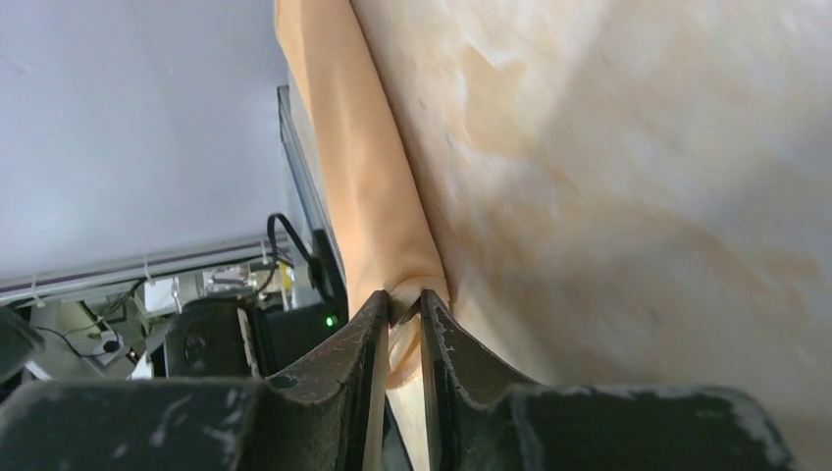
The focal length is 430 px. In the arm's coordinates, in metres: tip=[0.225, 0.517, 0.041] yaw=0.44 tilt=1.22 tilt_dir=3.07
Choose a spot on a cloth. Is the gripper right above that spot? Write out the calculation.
Cloth: at (374, 205)
Spot straight below the gripper: (409, 296)
Error right in the image ≈ -0.029 m
Error up in the image ≈ 0.025 m
Image right, in the arm's axes = (cos(yaw), sin(yaw)) = (cos(0.44), sin(0.44)) = (0.905, 0.426)
Image up, in the arm's axes = (-sin(yaw), cos(yaw)) = (-0.426, 0.905)
Move = error right · image right + error up · image up = -0.029 · (0.905, 0.426) + 0.025 · (-0.426, 0.905) = (-0.037, 0.010) m
New position = tip + move = (0.225, 0.517) + (-0.037, 0.010) = (0.188, 0.527) m
Length of the move = √((-0.037)² + 0.010²) = 0.038 m
Lined up (within 0.02 m)? 0.038 ≥ 0.02, so no
